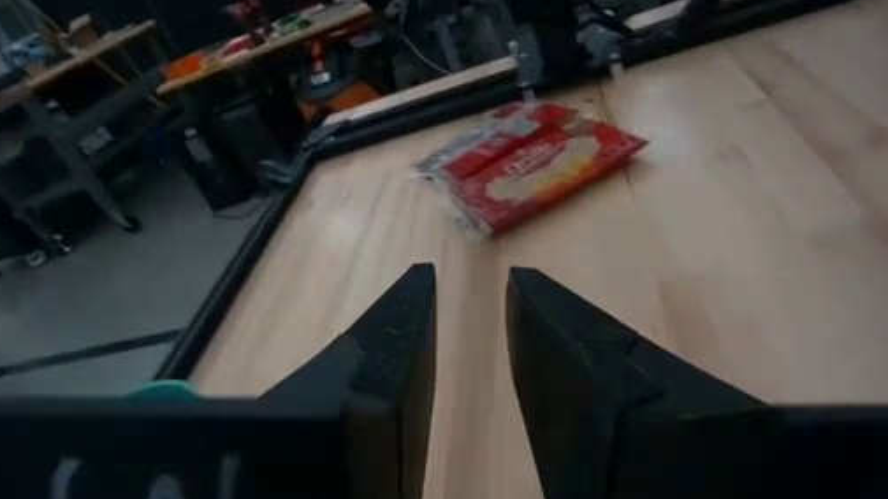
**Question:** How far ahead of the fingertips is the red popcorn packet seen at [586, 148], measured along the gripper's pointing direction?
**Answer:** 414 mm

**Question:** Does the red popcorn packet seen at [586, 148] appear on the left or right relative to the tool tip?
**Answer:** right

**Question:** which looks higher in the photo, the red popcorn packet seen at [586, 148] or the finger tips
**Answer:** the red popcorn packet seen at [586, 148]

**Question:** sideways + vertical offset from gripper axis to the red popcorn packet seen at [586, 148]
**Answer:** right: 135 mm; down: 84 mm

